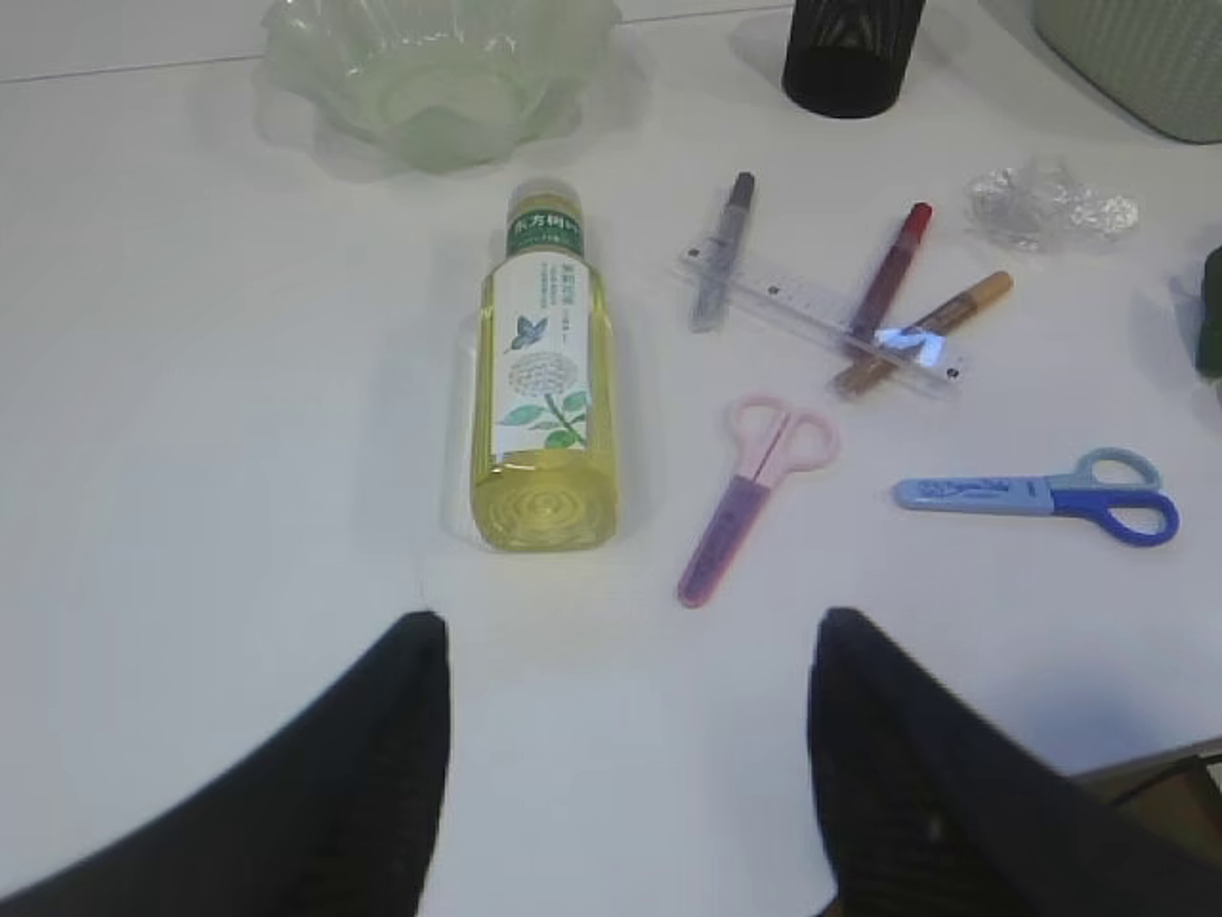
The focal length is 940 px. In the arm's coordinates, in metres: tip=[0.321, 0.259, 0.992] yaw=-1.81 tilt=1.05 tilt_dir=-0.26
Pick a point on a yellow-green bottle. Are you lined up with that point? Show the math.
Yellow-green bottle: at (545, 394)
Where the gripper would land if it went straight down: below the image
Offset right in the image ≈ -0.024 m
Offset up in the image ≈ 0.204 m
Image right, in the arm's axes = (cos(yaw), sin(yaw)) = (cos(-1.81), sin(-1.81)) = (-0.237, -0.972)
Image up, in the arm's axes = (-sin(yaw), cos(yaw)) = (0.972, -0.237)
Move = offset right · image right + offset up · image up = -0.024 · (-0.237, -0.972) + 0.204 · (0.972, -0.237) = (0.204, -0.025) m
Target = tip + move = (0.321, 0.259) + (0.204, -0.025) = (0.525, 0.234) m
Distance to move = √(0.204² + (-0.025)²) = 0.206 m
Lined up (within 0.02 m)? 0.206 ≥ 0.02, so no
